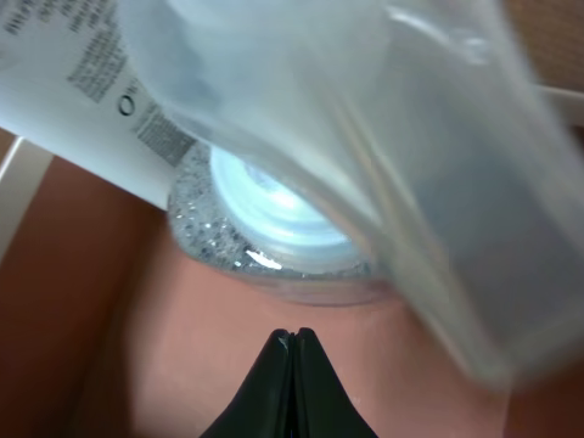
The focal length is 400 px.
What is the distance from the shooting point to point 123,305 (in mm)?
200

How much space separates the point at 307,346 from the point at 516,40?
0.213 meters

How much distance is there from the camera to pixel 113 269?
192mm

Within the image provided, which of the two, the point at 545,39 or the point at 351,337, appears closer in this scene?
the point at 351,337

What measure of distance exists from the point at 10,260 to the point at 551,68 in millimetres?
262

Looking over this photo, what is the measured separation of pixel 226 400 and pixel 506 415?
121mm

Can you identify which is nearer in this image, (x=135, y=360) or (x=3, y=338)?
(x=3, y=338)

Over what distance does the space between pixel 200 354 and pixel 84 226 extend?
7.9 centimetres

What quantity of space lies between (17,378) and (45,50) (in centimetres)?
13.3

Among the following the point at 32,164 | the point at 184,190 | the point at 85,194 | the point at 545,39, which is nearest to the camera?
the point at 184,190

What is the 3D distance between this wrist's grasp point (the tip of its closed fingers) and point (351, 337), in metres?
0.094

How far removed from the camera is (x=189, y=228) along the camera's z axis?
0.100m

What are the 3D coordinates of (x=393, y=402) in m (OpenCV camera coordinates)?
(0.044, 0.080, 0.173)

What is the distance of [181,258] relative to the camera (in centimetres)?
20.3

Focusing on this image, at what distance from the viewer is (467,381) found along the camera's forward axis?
17.0 cm

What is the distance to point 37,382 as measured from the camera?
6.34 inches

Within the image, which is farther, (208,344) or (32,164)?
(208,344)

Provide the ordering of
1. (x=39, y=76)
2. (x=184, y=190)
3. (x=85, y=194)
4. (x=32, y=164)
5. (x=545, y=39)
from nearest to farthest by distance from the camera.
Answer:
1. (x=39, y=76)
2. (x=184, y=190)
3. (x=32, y=164)
4. (x=85, y=194)
5. (x=545, y=39)

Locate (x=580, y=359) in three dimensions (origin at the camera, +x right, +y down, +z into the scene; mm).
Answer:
(92, 45, 125)

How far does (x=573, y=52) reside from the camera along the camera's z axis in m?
0.207

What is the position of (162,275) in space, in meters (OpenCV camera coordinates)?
(-0.066, 0.029, 0.202)

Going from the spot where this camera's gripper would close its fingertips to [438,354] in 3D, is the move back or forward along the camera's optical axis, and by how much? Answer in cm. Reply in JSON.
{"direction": "forward", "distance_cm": 8.0}

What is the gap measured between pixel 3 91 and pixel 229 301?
0.449ft

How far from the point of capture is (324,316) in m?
0.186

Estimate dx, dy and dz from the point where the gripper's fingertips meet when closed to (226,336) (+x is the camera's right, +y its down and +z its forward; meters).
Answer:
(-0.031, 0.022, 0.095)

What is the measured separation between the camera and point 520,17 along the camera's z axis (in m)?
0.216

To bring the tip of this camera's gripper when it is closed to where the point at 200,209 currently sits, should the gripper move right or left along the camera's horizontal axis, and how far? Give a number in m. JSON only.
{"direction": "left", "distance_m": 0.022}
